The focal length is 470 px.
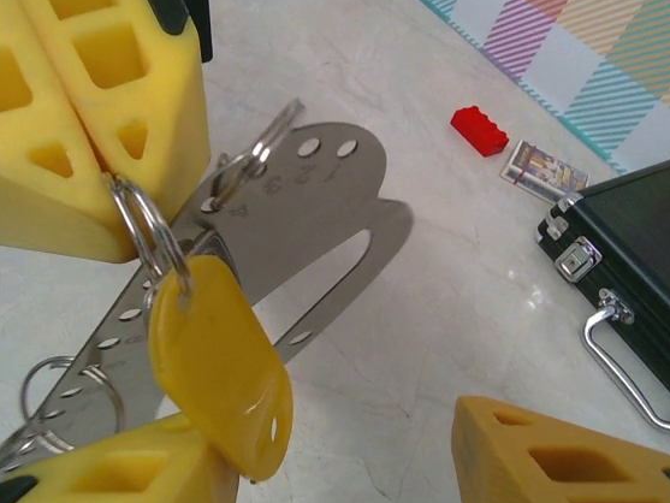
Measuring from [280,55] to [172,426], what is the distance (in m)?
0.561

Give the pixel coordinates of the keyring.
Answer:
(141, 229)

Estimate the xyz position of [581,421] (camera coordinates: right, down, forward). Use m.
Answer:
(0.186, 0.129, 0.354)

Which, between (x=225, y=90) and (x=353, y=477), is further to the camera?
(x=225, y=90)

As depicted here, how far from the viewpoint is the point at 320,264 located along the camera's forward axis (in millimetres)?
392

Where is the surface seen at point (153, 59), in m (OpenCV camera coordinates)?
(-0.031, -0.033, 0.080)

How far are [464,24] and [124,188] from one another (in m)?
0.803

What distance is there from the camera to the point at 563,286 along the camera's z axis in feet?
1.427

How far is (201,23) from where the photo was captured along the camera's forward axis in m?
0.149

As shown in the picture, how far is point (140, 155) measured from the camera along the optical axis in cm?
8.0

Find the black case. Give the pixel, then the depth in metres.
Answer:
[658,234], 0.408 metres

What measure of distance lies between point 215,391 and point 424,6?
0.812 metres

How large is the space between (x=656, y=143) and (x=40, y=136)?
2.190ft

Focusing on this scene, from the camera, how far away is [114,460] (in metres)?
0.072

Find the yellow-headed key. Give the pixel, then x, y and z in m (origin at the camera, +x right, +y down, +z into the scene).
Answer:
(219, 368), at (-0.018, 0.019, 0.076)

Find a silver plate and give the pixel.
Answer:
(303,216)

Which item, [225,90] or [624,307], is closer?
[624,307]

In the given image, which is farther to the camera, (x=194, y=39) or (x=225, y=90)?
(x=225, y=90)

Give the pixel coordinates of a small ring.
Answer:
[75, 404]

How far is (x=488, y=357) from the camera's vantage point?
371mm

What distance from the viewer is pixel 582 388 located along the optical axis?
14.68 inches

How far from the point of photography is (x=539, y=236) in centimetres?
45.5
